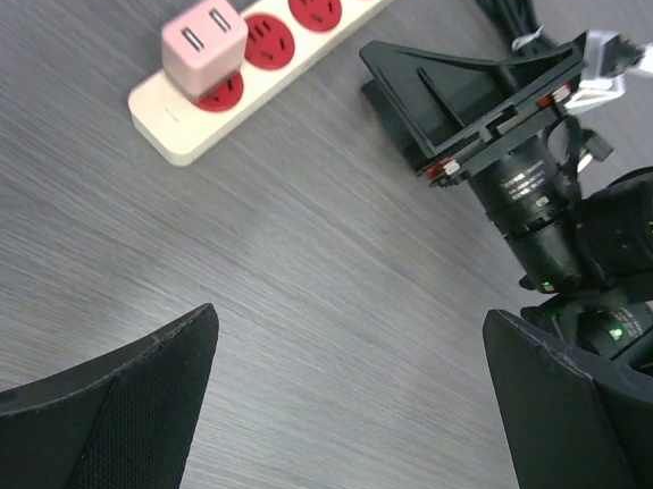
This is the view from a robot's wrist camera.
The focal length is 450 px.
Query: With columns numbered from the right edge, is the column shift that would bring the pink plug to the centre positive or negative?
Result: negative
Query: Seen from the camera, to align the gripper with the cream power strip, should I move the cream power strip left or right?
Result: right
